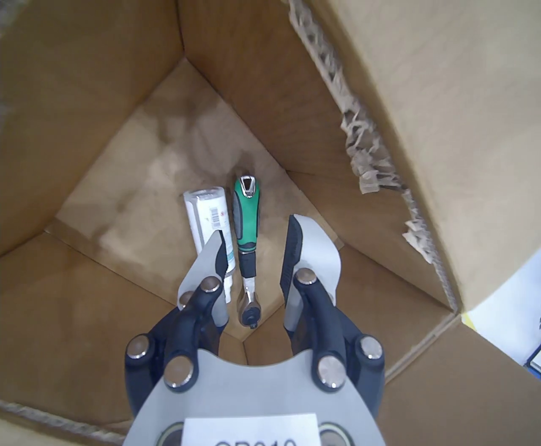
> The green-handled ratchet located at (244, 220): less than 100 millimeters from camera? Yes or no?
No.
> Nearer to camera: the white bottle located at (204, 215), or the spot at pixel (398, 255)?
spot at pixel (398, 255)
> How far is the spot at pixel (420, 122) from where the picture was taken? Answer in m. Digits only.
0.07
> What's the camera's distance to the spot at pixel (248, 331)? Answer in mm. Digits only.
307
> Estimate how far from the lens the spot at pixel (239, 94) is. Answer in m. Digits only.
0.15
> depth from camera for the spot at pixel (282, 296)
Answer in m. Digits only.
0.30
